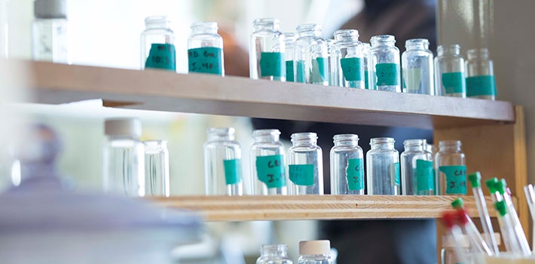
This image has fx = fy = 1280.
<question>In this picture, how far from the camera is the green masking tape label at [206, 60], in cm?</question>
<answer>100 cm</answer>
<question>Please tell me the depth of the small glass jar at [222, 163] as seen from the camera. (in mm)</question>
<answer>1032 mm</answer>
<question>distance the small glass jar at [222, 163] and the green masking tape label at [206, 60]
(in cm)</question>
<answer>9 cm</answer>
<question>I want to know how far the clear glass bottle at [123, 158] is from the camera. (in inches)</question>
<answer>38 in</answer>
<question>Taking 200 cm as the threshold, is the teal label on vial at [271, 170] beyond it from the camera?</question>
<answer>no</answer>
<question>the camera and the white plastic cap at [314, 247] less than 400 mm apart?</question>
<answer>no</answer>
